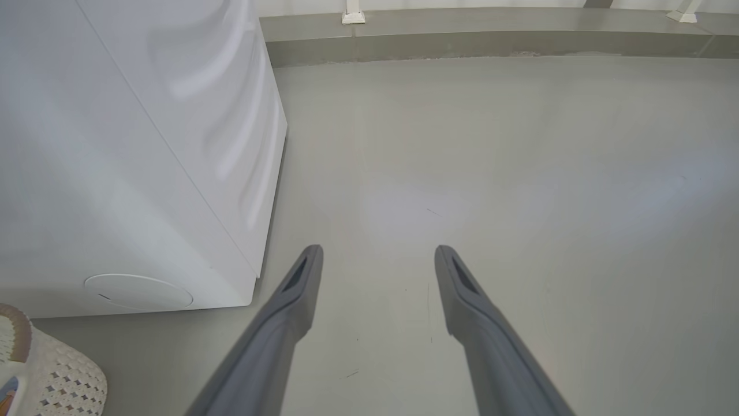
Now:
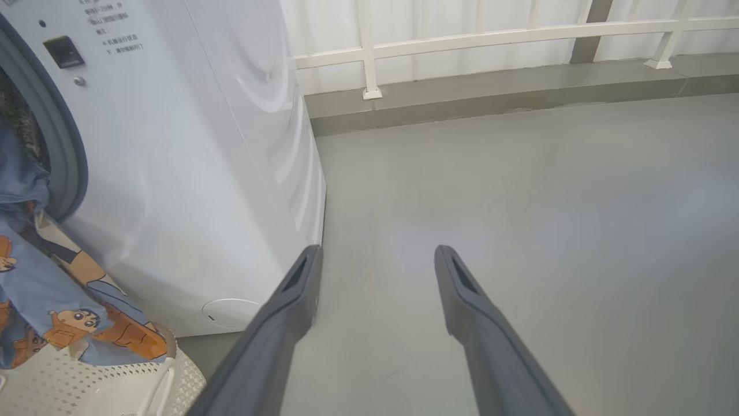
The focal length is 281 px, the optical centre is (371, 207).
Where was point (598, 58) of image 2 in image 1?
[615, 5]
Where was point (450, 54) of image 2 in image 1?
out of view
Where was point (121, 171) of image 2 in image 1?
out of view
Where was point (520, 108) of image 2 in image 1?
[526, 52]
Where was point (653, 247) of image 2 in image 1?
[677, 224]
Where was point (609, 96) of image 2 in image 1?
[626, 48]
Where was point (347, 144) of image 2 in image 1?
[317, 78]
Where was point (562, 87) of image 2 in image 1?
[577, 30]
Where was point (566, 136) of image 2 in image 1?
[577, 87]
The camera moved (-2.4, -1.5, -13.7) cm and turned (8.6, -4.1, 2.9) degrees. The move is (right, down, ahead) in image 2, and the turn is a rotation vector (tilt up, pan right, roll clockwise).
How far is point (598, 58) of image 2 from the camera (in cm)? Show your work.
In image 1: (615, 5)
Lens distortion: too large to triangulate
Estimated depth ≈ 112.5 cm
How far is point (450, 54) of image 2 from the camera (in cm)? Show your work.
In image 1: out of view, so can't triangulate
Estimated depth ≈ 110.0 cm
